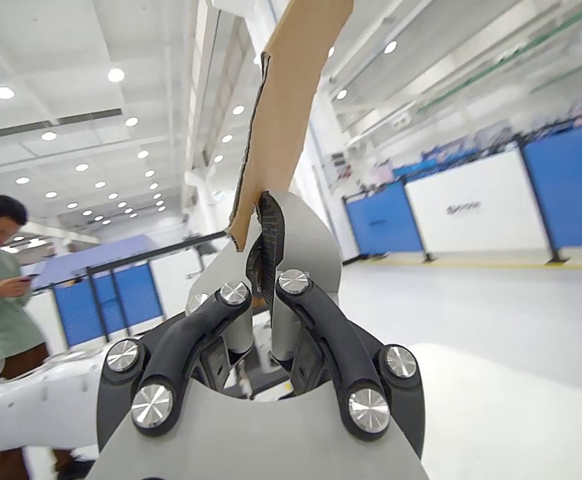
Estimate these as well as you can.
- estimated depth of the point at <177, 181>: 6.1 m
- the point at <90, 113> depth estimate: 3.8 m
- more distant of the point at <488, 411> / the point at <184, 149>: The point at <184, 149>
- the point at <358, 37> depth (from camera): 4.1 m
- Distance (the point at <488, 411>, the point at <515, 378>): 0.1 m
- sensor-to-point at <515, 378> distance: 0.5 m
